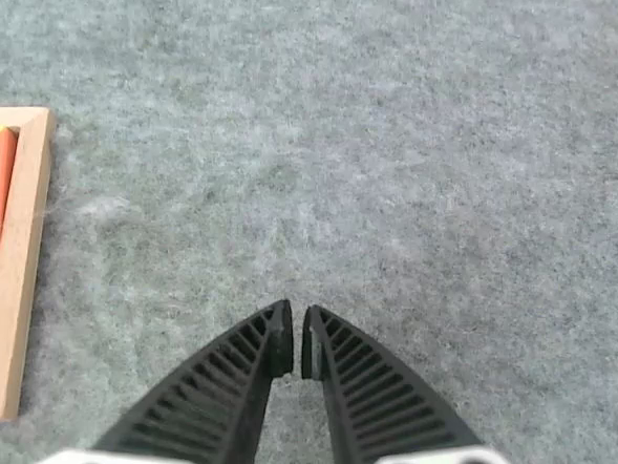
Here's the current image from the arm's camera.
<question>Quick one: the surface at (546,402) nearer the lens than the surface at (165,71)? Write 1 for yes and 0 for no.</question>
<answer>1</answer>
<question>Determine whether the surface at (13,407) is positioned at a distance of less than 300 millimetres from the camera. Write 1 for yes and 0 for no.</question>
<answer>1</answer>
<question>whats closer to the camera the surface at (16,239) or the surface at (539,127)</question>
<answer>The surface at (16,239).</answer>
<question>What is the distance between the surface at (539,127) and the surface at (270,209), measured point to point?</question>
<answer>136 millimetres.</answer>
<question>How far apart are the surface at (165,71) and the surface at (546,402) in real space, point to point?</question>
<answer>206 millimetres.</answer>
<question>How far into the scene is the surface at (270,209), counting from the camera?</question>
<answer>193 millimetres.</answer>
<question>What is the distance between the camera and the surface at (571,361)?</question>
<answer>181 millimetres.</answer>
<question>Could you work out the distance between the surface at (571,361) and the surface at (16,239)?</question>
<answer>207 millimetres.</answer>
